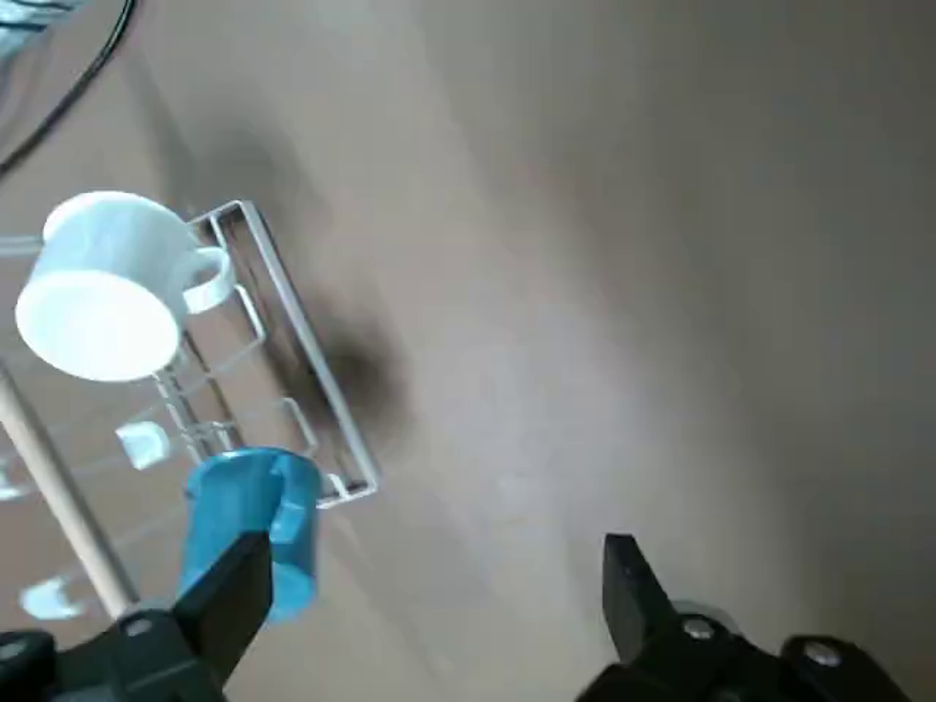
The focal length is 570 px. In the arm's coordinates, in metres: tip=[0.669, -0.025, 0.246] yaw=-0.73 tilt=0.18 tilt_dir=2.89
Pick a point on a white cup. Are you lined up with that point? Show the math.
White cup: at (108, 296)
Where the gripper would land: (520, 359)
Error right in the picture ≈ -0.172 m
Error up in the picture ≈ 0.059 m
Picture right, in the arm's axes = (cos(yaw), sin(yaw)) = (cos(-0.73), sin(-0.73)) = (0.745, -0.667)
Picture up, in the arm's axes = (-sin(yaw), cos(yaw)) = (0.667, 0.745)
Move = error right * picture right + error up * picture up = -0.172 * (0.745, -0.667) + 0.059 * (0.667, 0.745) = (-0.089, 0.159) m
Target = tip + move = (0.669, -0.025) + (-0.089, 0.159) = (0.580, 0.134) m
Length of the move = sqrt((-0.089)^2 + 0.159^2) = 0.182 m
Lined up (within 0.02 m)? 0.182 >= 0.02, so no
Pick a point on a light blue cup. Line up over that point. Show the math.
Light blue cup: at (242, 490)
Where the gripper would land: (520, 359)
Error right in the picture ≈ -0.129 m
Error up in the picture ≈ -0.042 m
Picture right, in the arm's axes = (cos(yaw), sin(yaw)) = (cos(-0.73), sin(-0.73)) = (0.745, -0.667)
Picture up, in the arm's axes = (-sin(yaw), cos(yaw)) = (0.667, 0.745)
Move = error right * picture right + error up * picture up = -0.129 * (0.745, -0.667) + (-0.042) * (0.667, 0.745) = (-0.124, 0.055) m
Target = tip + move = (0.669, -0.025) + (-0.124, 0.055) = (0.545, 0.030) m
Length of the move = sqrt((-0.124)^2 + 0.055^2) = 0.136 m
Lined up to begin with (within 0.02 m)? 0.136 >= 0.02, so no
